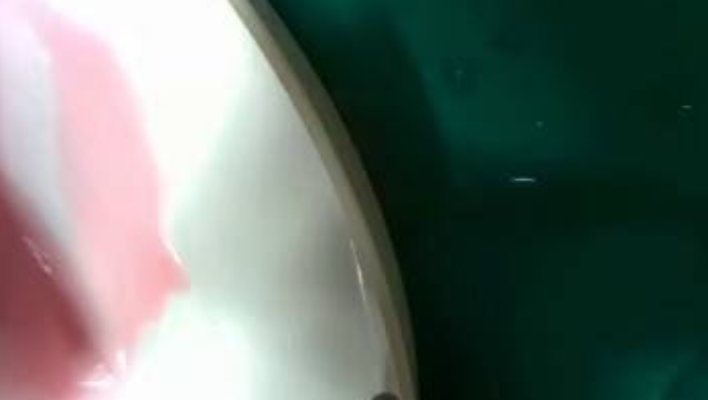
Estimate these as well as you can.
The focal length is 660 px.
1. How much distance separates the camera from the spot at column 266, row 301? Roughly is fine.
10 centimetres
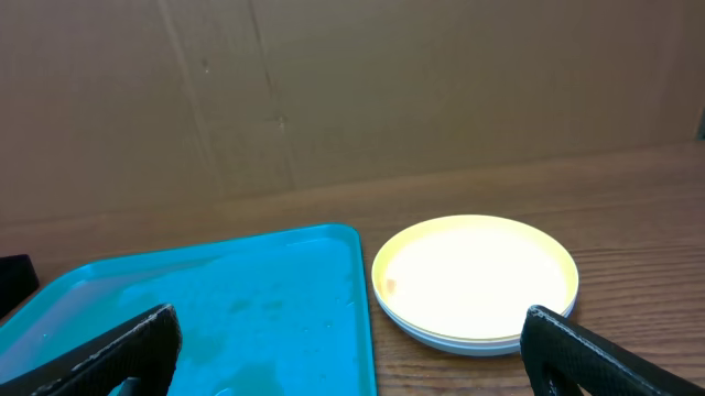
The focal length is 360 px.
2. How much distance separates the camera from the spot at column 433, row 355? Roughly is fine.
29 centimetres
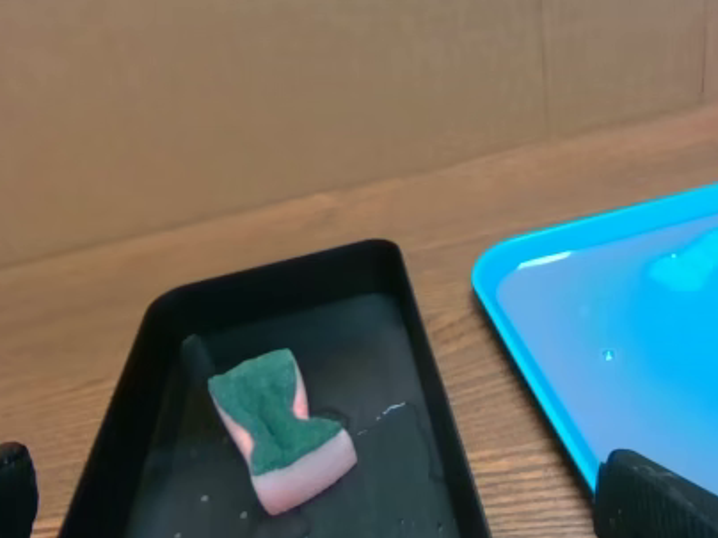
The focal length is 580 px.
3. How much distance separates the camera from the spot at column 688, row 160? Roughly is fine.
50 centimetres
